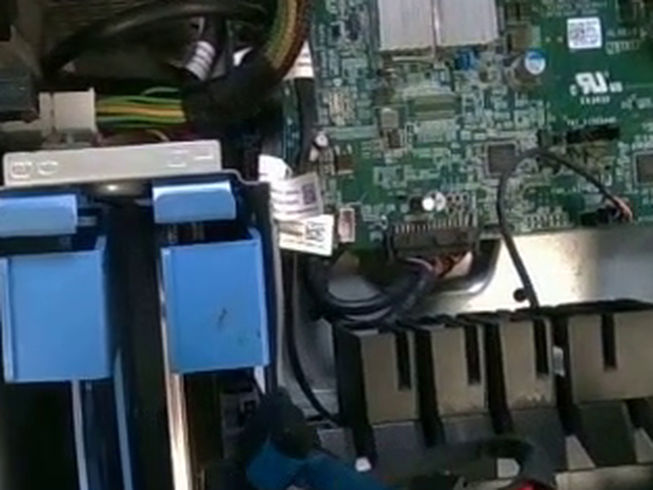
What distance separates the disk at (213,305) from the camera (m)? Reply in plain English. Looking through the camera, the disk at (213,305) is about 0.168 m away.
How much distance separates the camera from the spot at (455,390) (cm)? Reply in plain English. From where the picture was taken, the spot at (455,390) is about 24.6 cm away.
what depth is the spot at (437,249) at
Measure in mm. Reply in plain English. The depth of the spot at (437,249) is 318 mm.
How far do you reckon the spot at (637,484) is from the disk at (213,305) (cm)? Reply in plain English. A straight line from the spot at (637,484) to the disk at (213,305) would be 15.1 cm long.
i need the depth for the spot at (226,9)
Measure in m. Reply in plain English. The spot at (226,9) has a depth from the camera of 0.224 m.
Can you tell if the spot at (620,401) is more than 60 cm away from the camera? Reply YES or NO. NO
